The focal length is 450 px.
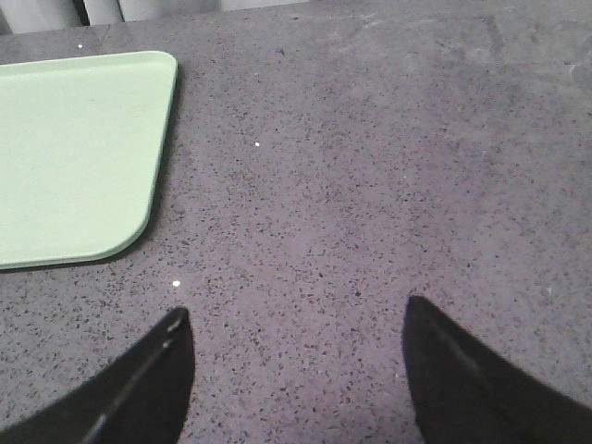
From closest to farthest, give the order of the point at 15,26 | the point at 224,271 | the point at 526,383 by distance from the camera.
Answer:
1. the point at 526,383
2. the point at 224,271
3. the point at 15,26

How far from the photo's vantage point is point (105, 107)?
17.09 inches

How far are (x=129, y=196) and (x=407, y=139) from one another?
226mm

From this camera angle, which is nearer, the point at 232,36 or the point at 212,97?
the point at 212,97

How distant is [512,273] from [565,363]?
0.059m

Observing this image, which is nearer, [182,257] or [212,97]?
[182,257]

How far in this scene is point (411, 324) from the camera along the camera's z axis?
0.346 ft

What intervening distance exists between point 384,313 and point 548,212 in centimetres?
14.1

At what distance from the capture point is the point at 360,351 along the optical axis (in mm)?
258

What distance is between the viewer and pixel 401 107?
0.405 meters

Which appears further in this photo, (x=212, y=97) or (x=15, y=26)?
(x=15, y=26)

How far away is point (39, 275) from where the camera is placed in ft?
1.019

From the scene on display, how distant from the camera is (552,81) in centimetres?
41.4

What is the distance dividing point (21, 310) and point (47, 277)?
26mm

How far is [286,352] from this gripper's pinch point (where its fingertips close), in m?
0.152

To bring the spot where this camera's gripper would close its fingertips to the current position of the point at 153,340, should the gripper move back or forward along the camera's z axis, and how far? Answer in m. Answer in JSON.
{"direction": "back", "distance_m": 0.022}

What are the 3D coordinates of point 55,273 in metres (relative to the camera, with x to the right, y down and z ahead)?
(-0.161, 0.042, 0.310)

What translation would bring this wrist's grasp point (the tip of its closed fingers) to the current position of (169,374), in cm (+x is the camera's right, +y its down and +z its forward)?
(-2.8, 0.1, -2.4)

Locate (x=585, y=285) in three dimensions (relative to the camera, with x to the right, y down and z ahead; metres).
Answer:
(0.175, 0.044, 0.275)

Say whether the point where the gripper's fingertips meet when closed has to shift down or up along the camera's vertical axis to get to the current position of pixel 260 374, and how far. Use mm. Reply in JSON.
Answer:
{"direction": "down", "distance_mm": 58}

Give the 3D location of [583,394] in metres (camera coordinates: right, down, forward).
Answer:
(0.148, 0.094, 0.234)

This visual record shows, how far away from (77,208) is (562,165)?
36.6 cm

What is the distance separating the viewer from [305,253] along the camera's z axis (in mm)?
306

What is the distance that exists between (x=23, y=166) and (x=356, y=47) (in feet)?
1.102

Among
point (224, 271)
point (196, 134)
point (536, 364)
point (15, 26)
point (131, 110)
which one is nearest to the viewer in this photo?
point (536, 364)

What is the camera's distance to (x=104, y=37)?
0.536 meters

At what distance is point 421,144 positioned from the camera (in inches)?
14.57
